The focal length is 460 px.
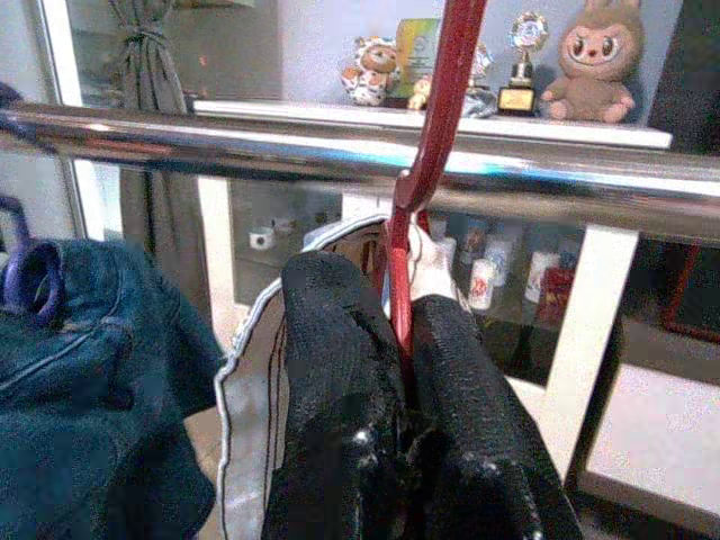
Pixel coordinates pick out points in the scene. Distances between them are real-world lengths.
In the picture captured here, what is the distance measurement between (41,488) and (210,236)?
729mm

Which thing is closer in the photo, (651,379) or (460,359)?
(460,359)

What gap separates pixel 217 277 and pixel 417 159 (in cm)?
89.3

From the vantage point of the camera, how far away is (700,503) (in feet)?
2.345

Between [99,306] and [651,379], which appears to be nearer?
[99,306]

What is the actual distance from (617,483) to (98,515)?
0.802 metres

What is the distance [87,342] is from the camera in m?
0.221

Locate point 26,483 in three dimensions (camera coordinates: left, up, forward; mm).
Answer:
(142, -92, 194)

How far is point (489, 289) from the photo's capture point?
2.546 ft

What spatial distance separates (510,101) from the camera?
91.2cm

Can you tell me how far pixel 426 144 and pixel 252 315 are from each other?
7.3cm

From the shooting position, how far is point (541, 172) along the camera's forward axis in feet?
0.408

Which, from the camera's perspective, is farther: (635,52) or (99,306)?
(635,52)

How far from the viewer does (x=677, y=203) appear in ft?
0.390

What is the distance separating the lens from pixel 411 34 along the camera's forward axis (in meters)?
0.992

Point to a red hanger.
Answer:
(444, 101)

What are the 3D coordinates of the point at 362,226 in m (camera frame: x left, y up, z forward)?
(-0.001, 0.011, 0.128)

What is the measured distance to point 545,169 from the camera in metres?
0.124
